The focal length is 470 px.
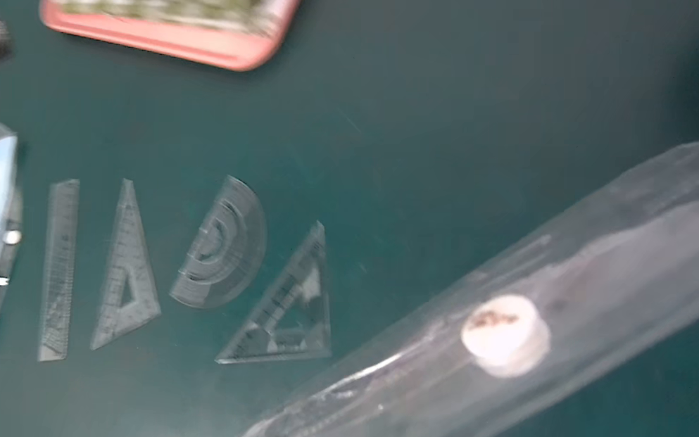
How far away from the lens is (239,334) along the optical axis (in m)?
0.329

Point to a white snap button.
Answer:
[505, 335]

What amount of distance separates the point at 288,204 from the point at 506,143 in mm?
144

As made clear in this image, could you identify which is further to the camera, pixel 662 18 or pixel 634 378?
pixel 662 18

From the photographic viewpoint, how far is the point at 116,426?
328 mm

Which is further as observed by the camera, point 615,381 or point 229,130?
point 229,130

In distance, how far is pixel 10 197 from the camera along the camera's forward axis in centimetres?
43.6

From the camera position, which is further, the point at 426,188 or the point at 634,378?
the point at 426,188

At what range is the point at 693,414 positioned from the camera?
26.3 centimetres

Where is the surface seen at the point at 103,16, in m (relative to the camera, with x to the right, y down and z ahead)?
(-0.253, -0.195, 0.463)

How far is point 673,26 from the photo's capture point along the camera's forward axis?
1.072 ft

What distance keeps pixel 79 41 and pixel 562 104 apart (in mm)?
454

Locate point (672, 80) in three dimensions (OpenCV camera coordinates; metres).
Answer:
(0.171, -0.068, 0.317)

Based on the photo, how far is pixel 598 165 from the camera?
0.311m

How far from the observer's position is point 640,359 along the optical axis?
27.4 centimetres

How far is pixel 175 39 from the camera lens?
42.7cm

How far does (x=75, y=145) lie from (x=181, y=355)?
24.2 centimetres

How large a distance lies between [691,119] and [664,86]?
0.023 metres
